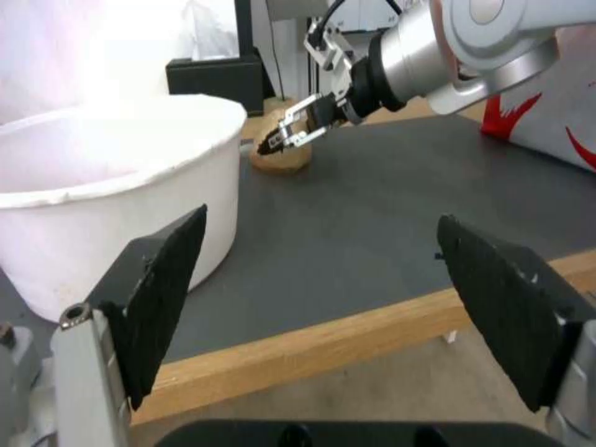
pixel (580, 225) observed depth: 305 mm.
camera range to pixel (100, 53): 696 mm.
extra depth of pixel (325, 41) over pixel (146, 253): 261 mm.
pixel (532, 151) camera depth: 463 mm.
